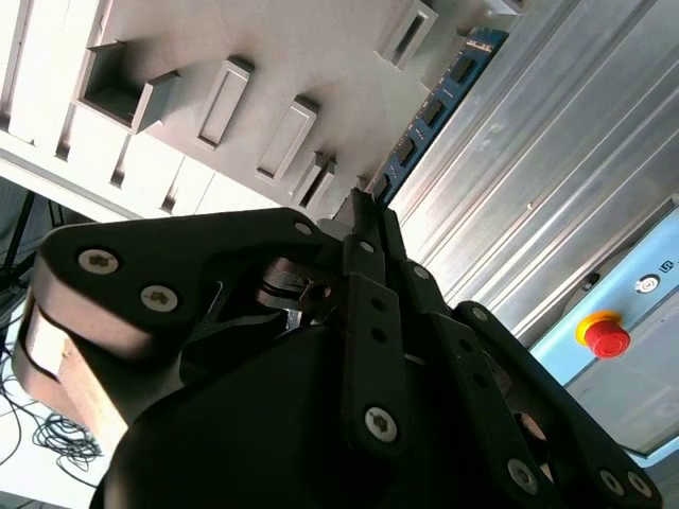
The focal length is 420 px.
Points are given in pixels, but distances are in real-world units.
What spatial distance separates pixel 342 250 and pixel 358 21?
0.619ft

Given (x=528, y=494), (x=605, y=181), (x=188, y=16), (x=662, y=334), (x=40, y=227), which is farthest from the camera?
(x=40, y=227)

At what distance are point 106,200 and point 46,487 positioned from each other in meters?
2.005

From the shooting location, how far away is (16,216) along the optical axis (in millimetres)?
1215

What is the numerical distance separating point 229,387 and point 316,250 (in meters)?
0.055

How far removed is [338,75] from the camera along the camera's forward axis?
0.266 m

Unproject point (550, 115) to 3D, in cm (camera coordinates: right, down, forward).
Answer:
(14.5, -9.3, 28.5)

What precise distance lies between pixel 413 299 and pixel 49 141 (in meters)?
0.301

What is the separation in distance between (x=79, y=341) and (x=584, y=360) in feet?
1.250

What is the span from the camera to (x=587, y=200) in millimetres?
318

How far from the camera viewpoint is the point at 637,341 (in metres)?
0.348

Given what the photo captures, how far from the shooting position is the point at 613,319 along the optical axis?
32.5cm

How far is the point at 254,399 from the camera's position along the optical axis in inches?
2.68

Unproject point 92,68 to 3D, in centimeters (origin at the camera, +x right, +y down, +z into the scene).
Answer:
(-13.6, -10.2, 23.1)

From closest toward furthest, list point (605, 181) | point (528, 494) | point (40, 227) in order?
1. point (528, 494)
2. point (605, 181)
3. point (40, 227)

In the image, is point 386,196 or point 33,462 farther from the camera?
point 33,462

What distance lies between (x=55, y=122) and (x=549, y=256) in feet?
1.260

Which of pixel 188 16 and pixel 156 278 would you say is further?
pixel 188 16

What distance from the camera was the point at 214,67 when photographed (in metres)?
0.262

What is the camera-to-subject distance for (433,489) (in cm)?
6.8

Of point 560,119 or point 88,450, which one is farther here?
point 88,450

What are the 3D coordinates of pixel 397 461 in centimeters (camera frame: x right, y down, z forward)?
(0.9, 3.2, 6.3)

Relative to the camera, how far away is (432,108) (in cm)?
15.1
